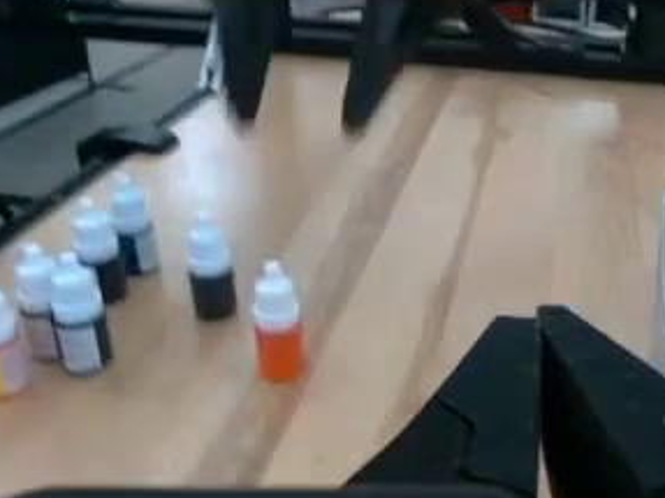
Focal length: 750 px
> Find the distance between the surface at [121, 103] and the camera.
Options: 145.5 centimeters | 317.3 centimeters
317.3 centimeters
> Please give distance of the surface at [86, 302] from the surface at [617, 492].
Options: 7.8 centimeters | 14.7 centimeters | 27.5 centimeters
27.5 centimeters
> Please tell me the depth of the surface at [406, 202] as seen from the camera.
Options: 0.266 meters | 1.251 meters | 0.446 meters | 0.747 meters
0.446 meters
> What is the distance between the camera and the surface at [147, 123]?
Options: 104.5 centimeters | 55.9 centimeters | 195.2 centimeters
55.9 centimeters
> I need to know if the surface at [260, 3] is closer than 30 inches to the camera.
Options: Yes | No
Yes
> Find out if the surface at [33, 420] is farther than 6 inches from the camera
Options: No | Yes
Yes
